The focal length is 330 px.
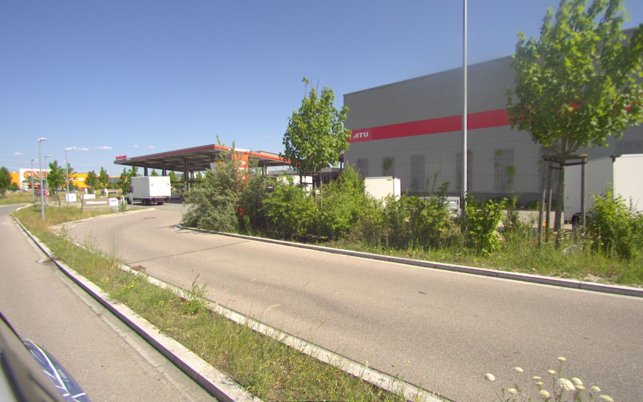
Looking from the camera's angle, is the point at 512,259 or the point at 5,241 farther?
the point at 5,241

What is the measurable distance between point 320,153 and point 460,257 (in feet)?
20.9

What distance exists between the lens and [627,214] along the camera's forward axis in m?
6.77

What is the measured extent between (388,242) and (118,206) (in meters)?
26.4

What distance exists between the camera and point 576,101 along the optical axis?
7154mm

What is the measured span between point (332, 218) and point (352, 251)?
174 centimetres

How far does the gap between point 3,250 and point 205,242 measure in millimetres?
6568

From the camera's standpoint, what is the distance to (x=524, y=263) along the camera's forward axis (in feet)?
20.2

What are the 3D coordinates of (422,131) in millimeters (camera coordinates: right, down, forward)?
(7645, -4781, 24108)

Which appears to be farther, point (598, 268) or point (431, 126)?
point (431, 126)

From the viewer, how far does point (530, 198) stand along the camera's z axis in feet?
64.7

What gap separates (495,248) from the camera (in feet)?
22.8

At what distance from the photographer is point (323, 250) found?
827cm

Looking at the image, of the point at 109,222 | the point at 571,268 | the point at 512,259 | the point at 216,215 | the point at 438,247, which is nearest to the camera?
the point at 571,268

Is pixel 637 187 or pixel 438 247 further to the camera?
pixel 637 187

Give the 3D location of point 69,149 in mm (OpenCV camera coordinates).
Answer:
(-20569, -4096, 27872)

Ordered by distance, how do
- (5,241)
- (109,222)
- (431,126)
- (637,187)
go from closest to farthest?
(637,187)
(5,241)
(109,222)
(431,126)

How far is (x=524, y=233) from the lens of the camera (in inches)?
290

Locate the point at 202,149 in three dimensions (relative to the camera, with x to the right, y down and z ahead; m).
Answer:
(-12.65, -5.36, 36.96)

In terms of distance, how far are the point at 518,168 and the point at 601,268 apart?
16592 millimetres

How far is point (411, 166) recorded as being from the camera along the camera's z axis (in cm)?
2472

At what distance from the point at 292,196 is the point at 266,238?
1631mm

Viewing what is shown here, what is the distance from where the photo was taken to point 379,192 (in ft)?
47.3
